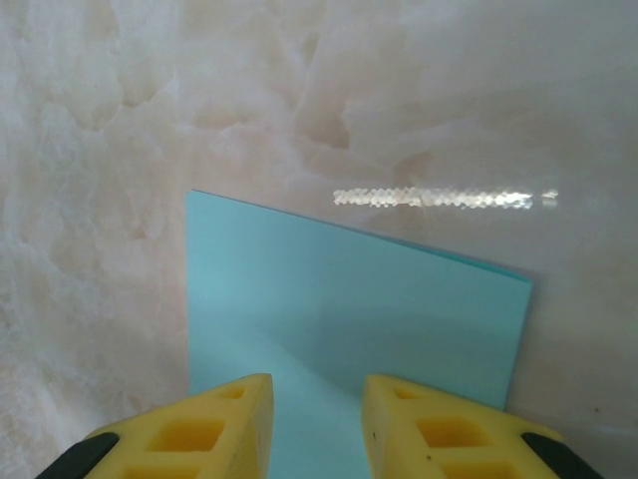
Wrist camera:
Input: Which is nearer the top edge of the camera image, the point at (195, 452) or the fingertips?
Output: the fingertips
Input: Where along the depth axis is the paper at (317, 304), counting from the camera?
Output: 0.096 metres
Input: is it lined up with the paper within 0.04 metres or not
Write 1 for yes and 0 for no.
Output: 1
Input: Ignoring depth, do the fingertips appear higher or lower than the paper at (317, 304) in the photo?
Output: lower
